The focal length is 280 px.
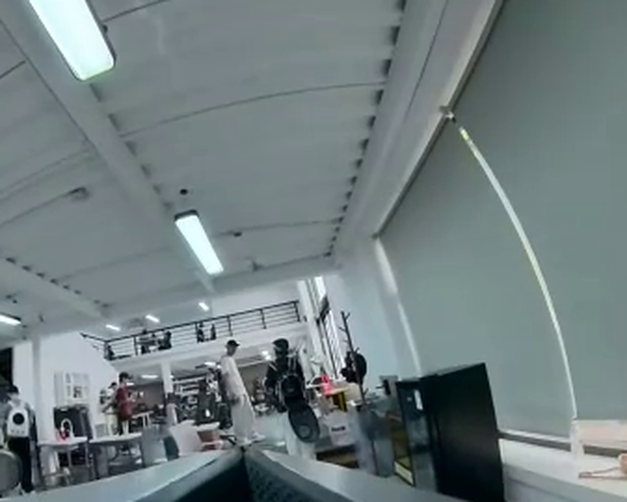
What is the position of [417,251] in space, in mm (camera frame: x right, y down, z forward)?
(947, -10, 2599)

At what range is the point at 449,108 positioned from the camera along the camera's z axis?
1.802 metres

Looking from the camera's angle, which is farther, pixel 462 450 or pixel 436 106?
pixel 436 106

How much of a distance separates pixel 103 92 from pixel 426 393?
2.364 meters

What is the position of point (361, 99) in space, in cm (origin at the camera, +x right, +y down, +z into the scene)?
(37.0, -108.8, 201.7)

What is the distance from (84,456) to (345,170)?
5417 millimetres

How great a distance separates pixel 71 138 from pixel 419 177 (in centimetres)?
254.2

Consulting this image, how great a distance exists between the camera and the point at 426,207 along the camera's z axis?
234.6 centimetres

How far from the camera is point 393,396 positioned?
263.2cm

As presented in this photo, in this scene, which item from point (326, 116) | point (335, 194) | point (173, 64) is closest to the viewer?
point (173, 64)

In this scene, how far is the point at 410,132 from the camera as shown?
206.0cm

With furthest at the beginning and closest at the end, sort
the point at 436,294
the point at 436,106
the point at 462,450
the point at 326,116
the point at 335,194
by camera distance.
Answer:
the point at 335,194 → the point at 436,294 → the point at 326,116 → the point at 436,106 → the point at 462,450

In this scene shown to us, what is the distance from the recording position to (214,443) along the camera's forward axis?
2.812 meters

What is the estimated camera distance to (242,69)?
5.040ft

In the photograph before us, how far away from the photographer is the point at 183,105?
1580 millimetres

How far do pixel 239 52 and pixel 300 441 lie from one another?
3.430 m

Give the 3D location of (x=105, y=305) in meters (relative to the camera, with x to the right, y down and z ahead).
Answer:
(-3.165, 0.728, 3.490)

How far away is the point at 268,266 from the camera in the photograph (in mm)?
4068

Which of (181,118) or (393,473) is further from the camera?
(393,473)

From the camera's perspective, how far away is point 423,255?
99.13 inches

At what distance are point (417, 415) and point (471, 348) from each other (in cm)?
91.8

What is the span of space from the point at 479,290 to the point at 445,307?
0.453m

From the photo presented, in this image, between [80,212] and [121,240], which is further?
[121,240]
